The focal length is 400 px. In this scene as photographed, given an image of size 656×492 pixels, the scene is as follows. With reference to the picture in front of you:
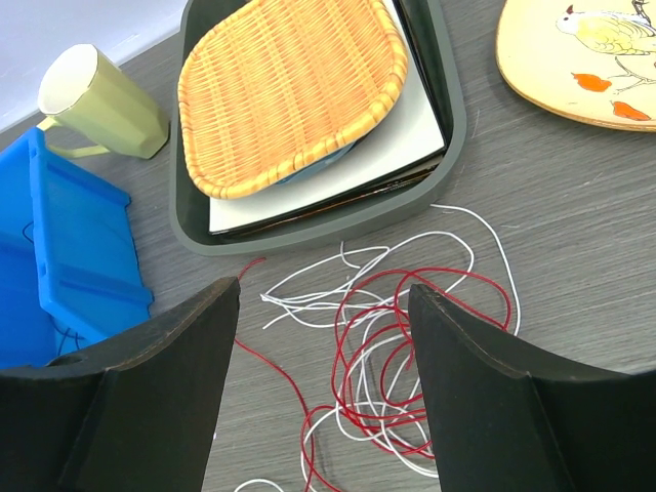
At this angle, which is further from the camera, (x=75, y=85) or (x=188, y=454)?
(x=75, y=85)

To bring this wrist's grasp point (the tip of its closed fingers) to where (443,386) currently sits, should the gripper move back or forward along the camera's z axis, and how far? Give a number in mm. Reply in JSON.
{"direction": "back", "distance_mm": 44}

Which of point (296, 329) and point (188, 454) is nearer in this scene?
point (188, 454)

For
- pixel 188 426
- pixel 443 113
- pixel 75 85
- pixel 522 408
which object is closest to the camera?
pixel 522 408

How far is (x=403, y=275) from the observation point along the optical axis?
0.314 meters

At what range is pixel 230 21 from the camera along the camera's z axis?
377 mm

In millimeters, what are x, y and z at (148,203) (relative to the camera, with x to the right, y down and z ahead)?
(-207, -48, 455)

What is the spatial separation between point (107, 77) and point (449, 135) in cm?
32.8

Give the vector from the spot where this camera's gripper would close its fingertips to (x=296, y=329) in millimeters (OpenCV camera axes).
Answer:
(-25, 52, 185)

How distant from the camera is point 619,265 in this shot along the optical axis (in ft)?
0.853

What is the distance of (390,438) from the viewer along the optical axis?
278 mm

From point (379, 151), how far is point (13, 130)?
2.089ft

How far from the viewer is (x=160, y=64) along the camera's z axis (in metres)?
0.536

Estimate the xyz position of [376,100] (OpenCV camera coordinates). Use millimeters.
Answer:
(32, -100, 276)

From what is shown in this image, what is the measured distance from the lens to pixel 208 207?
37.1cm

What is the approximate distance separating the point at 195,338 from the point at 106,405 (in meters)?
0.041

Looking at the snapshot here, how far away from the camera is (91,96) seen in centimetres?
37.8

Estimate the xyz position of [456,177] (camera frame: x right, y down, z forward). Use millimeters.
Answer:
(102, -55, 323)

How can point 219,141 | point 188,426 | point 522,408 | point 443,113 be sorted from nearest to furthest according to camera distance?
point 522,408
point 188,426
point 443,113
point 219,141

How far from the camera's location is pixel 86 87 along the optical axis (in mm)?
373

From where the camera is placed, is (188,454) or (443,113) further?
(443,113)

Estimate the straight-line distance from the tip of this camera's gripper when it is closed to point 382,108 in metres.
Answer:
0.170

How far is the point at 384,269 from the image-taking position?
32.2 cm

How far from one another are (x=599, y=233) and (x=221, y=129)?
304mm

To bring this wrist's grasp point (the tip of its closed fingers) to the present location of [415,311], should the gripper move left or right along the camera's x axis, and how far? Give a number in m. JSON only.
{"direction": "right", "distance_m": 0.033}

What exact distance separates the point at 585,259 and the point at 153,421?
283 mm

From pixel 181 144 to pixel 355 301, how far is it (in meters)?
0.220
